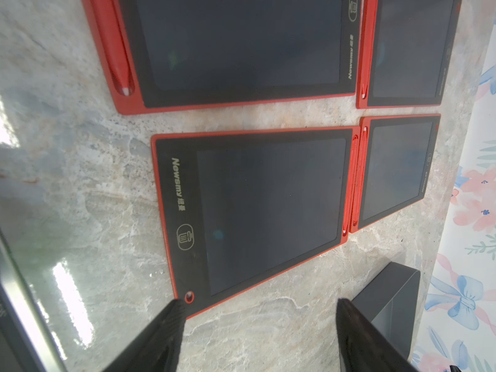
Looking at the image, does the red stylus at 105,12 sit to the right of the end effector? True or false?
false
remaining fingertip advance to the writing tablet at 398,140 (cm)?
Looks like 23.6 centimeters.
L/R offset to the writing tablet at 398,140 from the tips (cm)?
It comes to 19.9 centimeters to the right.
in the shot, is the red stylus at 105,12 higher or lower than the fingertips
The red stylus at 105,12 is higher in the shot.
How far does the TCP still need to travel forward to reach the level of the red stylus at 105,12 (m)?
0.075 meters from the fingertips.
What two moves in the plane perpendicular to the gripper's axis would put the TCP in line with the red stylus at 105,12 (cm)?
Go 8.2 centimeters to the left and 11.7 centimeters up.
